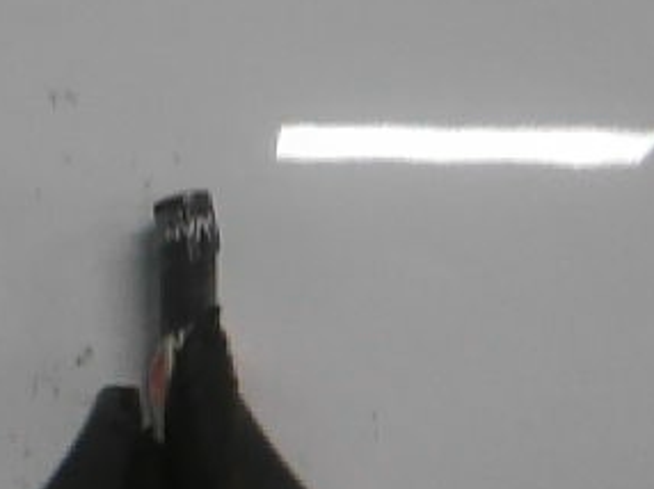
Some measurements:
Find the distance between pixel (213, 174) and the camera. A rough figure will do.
About 0.38 m

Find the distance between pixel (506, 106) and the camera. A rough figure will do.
About 0.39 m

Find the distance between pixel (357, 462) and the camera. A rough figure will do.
About 0.40 m

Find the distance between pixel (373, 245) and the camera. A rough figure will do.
About 0.39 m

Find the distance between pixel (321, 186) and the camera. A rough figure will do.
About 0.39 m

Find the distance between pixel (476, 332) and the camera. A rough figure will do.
About 0.40 m

